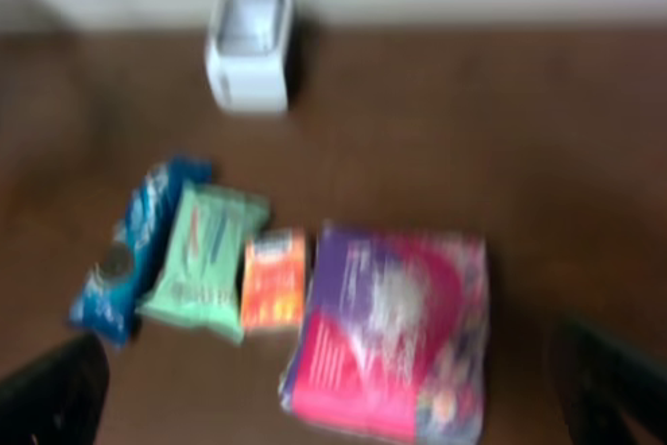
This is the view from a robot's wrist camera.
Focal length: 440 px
- The purple-pink pack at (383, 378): nearer than 10 inches to the end effector's fingertips?
[A] Yes
[B] No
- A
- tool tip to the orange box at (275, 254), distance please
[A] 10.2 inches
[B] 16.6 inches
[C] 6.2 inches
- A
